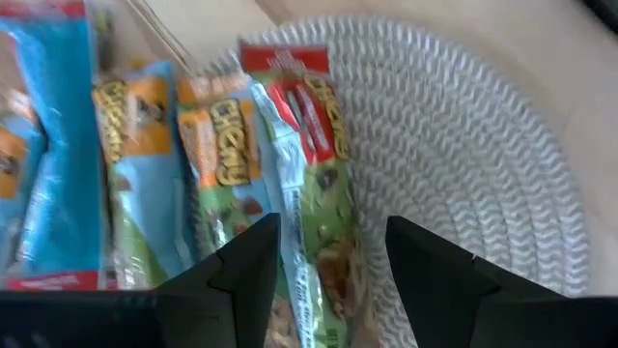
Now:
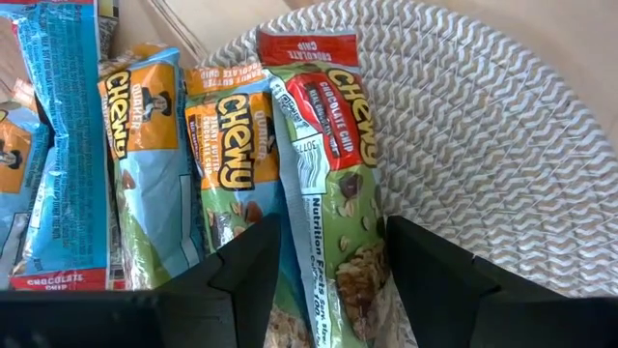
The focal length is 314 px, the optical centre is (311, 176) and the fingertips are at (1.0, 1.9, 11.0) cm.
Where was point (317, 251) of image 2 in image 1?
[298, 240]
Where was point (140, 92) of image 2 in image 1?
[134, 100]
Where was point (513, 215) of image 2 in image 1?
[478, 211]
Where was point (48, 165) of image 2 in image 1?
[42, 170]
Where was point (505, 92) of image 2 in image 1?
[469, 100]
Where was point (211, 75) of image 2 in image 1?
[202, 85]
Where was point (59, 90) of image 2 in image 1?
[54, 99]
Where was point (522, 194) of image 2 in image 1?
[486, 192]
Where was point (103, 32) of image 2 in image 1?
[98, 45]
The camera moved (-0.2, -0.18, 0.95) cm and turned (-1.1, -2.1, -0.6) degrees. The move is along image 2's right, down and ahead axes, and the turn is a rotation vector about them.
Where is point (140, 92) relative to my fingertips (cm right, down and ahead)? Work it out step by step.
Same point in image 1: (134, 100)
Lens distortion: small
Without the rotation = (134, 100) rotated by (1.1, 2.1, 0.6) degrees = (149, 93)
Parallax in x = 149 - 140 = 9 px, too small to triangulate
Depth by eye ≈ 11.0 cm
Right of the camera = (x - centre x) * depth / focal length = (140 - 311) * 11.0 / 314 = -6.0 cm
Down from the camera = (y - centre y) * depth / focal length = (92 - 176) * 11.0 / 314 = -2.9 cm
From the fingertips = (right, down, depth) - fingertips = (-6.0, -2.9, 11.0) - (1.0, 1.9, 11.0) = (-7.0, -4.8, 0.0) cm
Between the fingers? no
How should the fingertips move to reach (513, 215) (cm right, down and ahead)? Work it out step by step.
Same point in image 1: (478, 211)
Lens distortion: small
Without the rotation = (478, 211) rotated by (1.1, 2.1, 0.6) degrees = (492, 207)
Parallax in x = 492 - 513 = -21 px
Pixels from centre = 492 - 311 = 181 px
Depth = (focal length * move right - pixels from centre * move ahead) / parallax = (314 * (-0.2) - 181 * 0.95) / (-21) = (-62.8 - 171.95) / (-21) = -234.75 / (-21) = 11.2 cm
Right of the camera = (x - centre x) * depth / focal length = (513 - 311) * 11.2 / 314 = 7.2 cm
Down from the camera = (y - centre y) * depth / focal length = (215 - 176) * 11.2 / 314 = 1.4 cm
From the fingertips = (right, down, depth) - fingertips = (7.2, 1.4, 11.2) - (1.0, 1.9, 11.0) = (6.2, -0.5, 0.2) cm
Between the fingers? no
